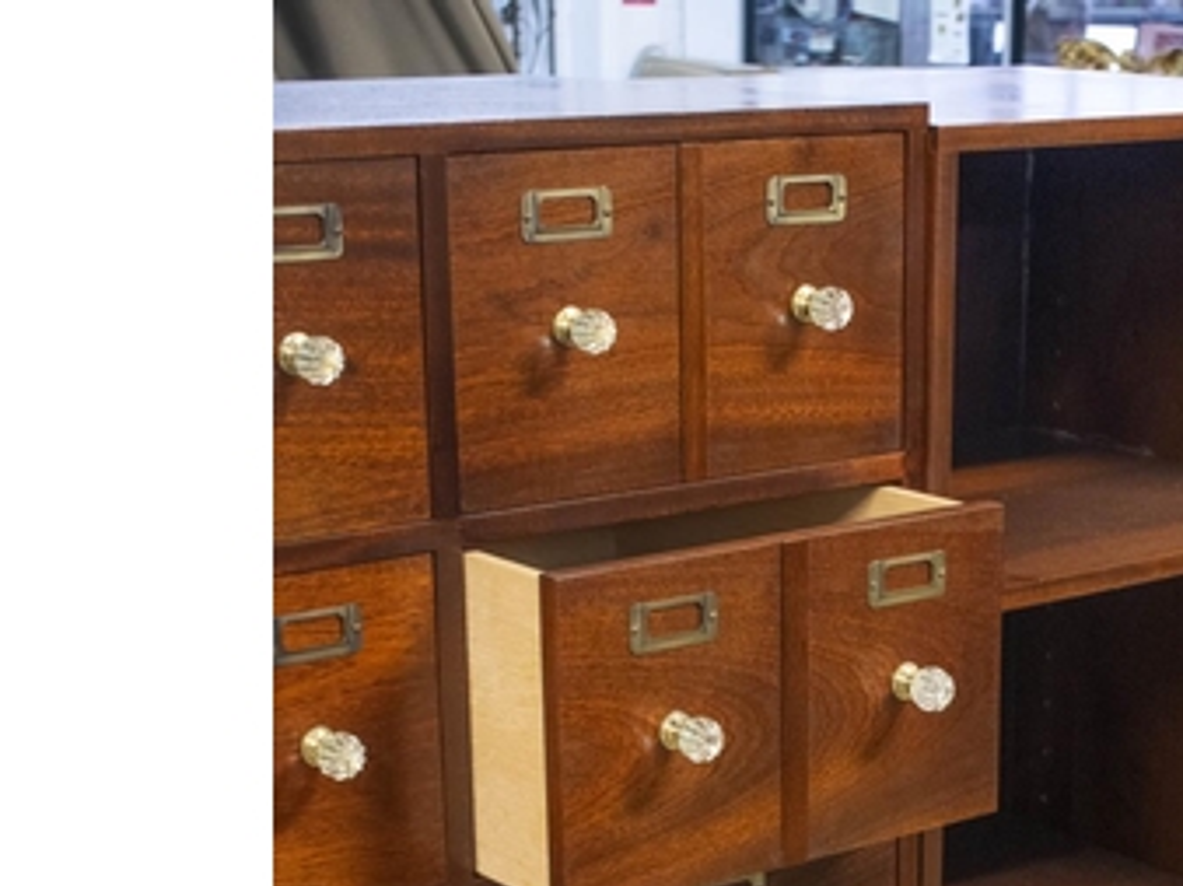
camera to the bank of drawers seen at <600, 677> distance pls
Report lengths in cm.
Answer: 191.1 cm
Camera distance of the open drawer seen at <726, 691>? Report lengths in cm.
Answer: 196.8 cm
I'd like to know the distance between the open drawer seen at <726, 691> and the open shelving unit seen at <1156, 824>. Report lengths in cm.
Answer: 79.2 cm
